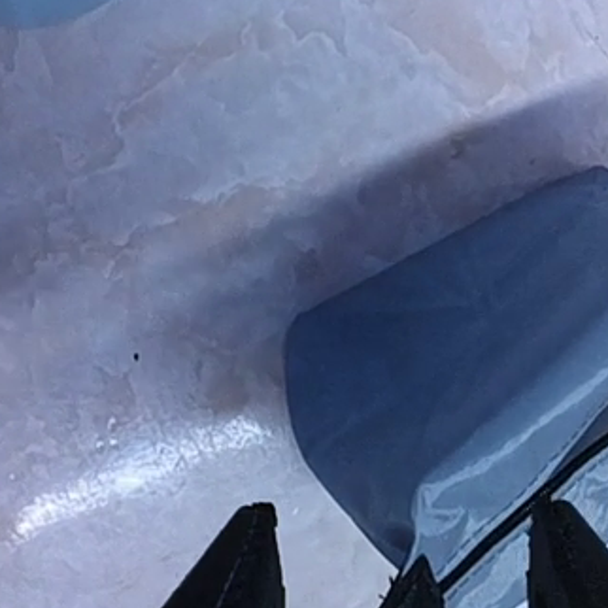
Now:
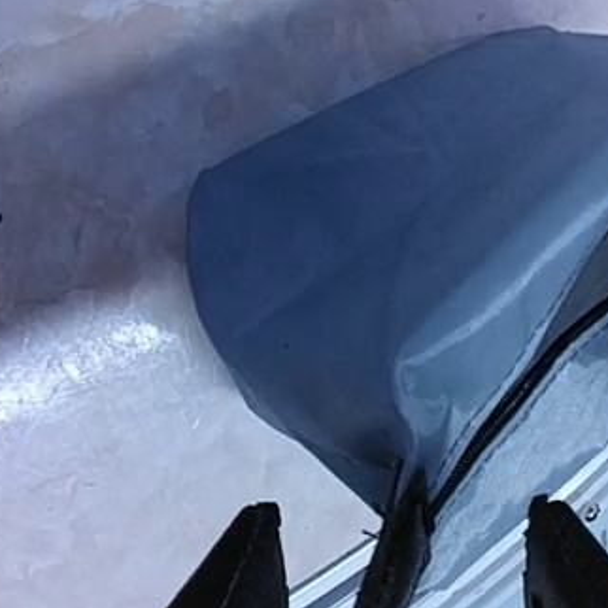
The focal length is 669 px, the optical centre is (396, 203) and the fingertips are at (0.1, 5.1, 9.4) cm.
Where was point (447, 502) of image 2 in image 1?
[458, 581]
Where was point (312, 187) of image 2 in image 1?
[377, 337]
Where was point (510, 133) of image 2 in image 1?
[541, 293]
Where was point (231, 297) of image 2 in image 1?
[315, 418]
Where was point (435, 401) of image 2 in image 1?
[451, 511]
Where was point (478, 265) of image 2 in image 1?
[489, 418]
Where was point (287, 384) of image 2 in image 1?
[349, 490]
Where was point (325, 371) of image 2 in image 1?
[372, 484]
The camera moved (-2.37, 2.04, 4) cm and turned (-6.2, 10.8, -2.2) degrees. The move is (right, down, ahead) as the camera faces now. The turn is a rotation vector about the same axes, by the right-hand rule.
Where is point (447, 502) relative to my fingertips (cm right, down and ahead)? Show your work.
Match in image 1: (458, 581)
Lens distortion: significant, but it mostly cancels in the depth
With the camera's turn undone = (458, 581) rotated by (6.2, -10.8, 2.2) degrees = (319, 491)
Parallax in x = 319 − 447 = -128 px
Pixels from centre = 319 − 396 = -77 px
Depth = (focal length × move right − pixels from centre × move ahead) ÷ parallax = (669 × (-2.37) − (-77) × 4) ÷ (-128) = (-1585.53 − (-308)) ÷ (-128) = -1277.53 ÷ (-128) = 10.0 cm
Right of the camera ≈ 0.8 cm
Down from the camera ≈ 4.8 cm
Offset = (right, down, depth) − fingertips = (0.8, 4.8, 10.0) − (0.1, 5.1, 9.4) = (0.7, -0.3, 0.6) cm
Is that point where the fingertips would close? maybe
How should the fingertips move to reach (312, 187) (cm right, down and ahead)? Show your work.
Match in image 1: (377, 337)
Lens distortion: small
With the camera's turn undone = (377, 337) rotated by (6.2, -10.8, 2.2) degrees = (246, 262)
Parallax in y = 262 − 187 = 75 px
Pixels from centre = 262 − 203 = 59 px
Depth = (focal length × move down − pixels from centre × move ahead) ÷ parallax = (669 × 2.04 − 59 × 4) ÷ 75 = (1364.76 − 236) ÷ 75 = 1128.76 ÷ 75 = 15.1 cm
Right of the camera = (x − centre x) × depth ÷ focal length = (312 − 396) × 15.1 ÷ 669 = -1.9 cm
Down from the camera = (y − centre y) × depth ÷ focal length = (187 − 203) × 15.1 ÷ 669 = -0.4 cm
Offset = (right, down, depth) − fingertips = (-1.9, -0.4, 15.1) − (0.1, 5.1, 9.4) = (-2.0, -5.5, 5.7) cm
Is that point where the fingertips would close? no
